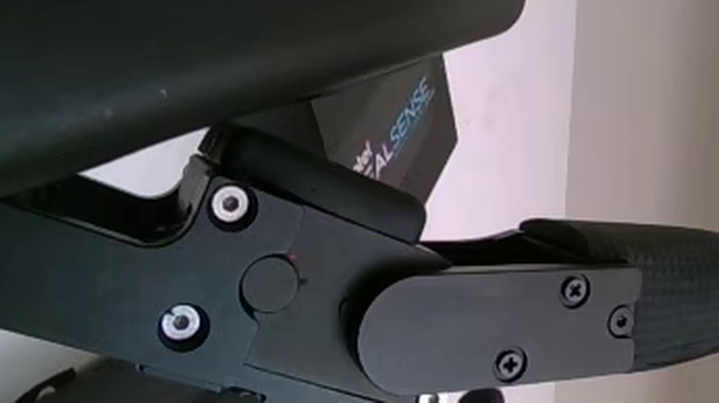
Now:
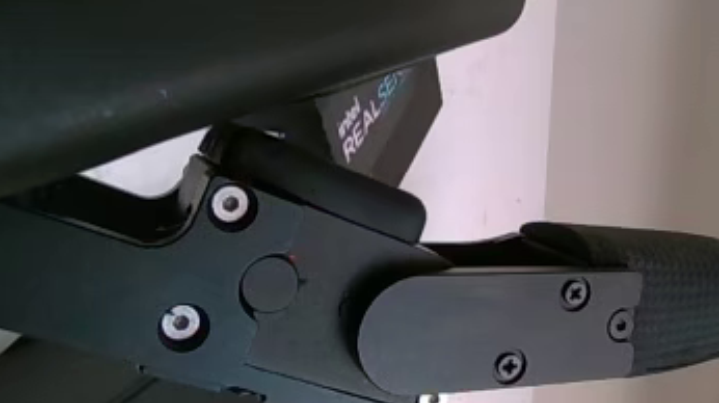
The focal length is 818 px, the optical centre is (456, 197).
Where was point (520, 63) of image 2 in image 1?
[537, 90]
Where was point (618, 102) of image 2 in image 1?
[637, 128]
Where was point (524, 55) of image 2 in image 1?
[541, 82]
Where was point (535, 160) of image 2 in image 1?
[553, 187]
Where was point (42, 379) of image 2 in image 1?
out of view
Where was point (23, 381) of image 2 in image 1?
out of view
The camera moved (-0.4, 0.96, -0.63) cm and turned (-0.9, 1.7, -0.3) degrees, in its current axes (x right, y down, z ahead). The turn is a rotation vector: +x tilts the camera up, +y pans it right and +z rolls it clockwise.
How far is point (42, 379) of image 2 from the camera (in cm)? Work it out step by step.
In image 1: out of view, so can't triangulate
Depth ≈ 16.3 cm
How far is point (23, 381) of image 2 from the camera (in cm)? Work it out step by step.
In image 1: out of view, so can't triangulate
Depth ≈ 16.2 cm
